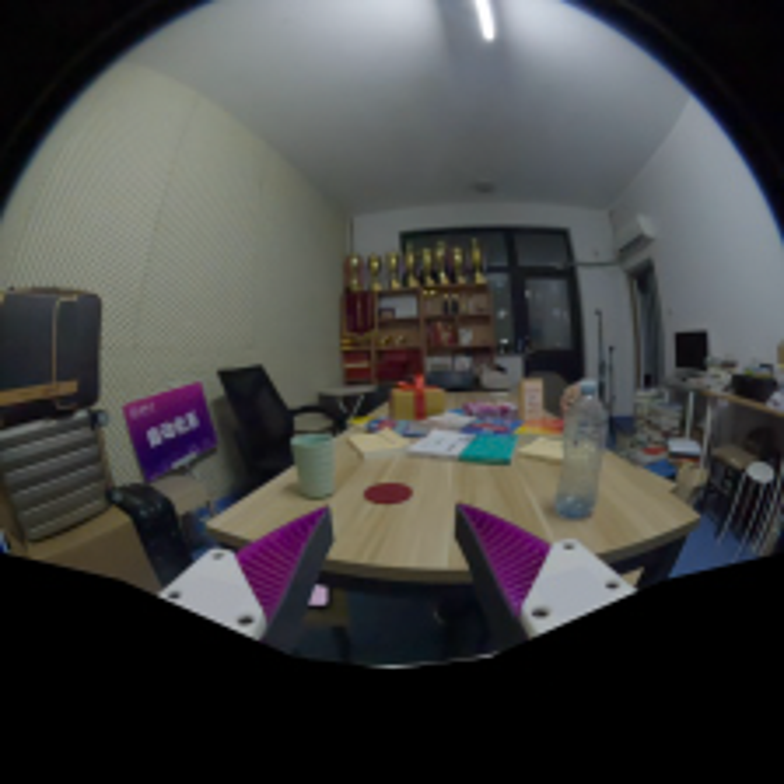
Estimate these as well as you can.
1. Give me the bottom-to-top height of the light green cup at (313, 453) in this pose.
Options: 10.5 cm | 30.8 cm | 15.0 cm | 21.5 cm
10.5 cm
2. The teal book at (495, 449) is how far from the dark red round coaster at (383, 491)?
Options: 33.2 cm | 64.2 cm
33.2 cm
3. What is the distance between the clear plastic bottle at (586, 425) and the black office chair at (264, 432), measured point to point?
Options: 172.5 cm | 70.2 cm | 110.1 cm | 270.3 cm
172.5 cm
